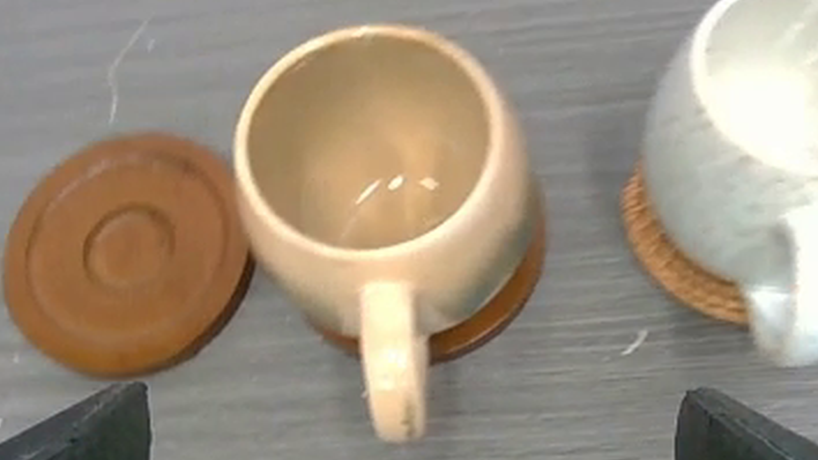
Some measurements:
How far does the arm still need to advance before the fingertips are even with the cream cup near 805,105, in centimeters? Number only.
19
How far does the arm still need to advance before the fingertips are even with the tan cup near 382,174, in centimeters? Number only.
19
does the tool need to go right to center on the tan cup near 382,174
No
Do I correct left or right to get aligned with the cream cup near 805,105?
right
